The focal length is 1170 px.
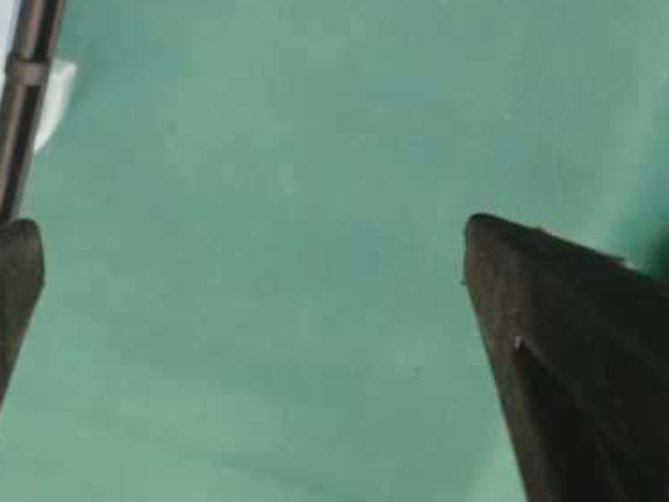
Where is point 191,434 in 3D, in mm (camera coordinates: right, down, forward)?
(-51, 65, 414)

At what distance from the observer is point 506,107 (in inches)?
14.08

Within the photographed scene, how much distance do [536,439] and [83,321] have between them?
284mm

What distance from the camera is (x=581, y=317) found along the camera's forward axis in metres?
0.118

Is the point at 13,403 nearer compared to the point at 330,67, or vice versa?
the point at 330,67

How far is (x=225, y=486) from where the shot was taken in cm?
42.2

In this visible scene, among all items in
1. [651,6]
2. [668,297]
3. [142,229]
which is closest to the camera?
[668,297]

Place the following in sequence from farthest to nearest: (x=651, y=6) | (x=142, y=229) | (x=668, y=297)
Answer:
(x=142, y=229) → (x=651, y=6) → (x=668, y=297)

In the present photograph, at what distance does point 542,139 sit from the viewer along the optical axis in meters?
0.361

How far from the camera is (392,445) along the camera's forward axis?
41.0 cm

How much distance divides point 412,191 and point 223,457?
0.121 meters

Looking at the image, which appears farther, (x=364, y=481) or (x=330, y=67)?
(x=364, y=481)

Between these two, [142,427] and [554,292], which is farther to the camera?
[142,427]

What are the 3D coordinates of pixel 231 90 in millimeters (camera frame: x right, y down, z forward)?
(-32, -50, 360)

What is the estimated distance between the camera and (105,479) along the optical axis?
1.391ft

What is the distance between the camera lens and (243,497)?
0.423 m

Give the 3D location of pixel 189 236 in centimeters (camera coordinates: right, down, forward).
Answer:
(-4.7, -0.5, 38.2)

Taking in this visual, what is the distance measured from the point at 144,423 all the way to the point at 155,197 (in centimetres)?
8.7

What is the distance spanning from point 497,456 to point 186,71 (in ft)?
0.556

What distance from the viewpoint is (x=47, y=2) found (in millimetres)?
250

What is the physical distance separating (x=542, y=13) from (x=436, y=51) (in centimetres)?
3.3

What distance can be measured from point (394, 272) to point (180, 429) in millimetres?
97

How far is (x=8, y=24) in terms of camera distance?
7.95 inches
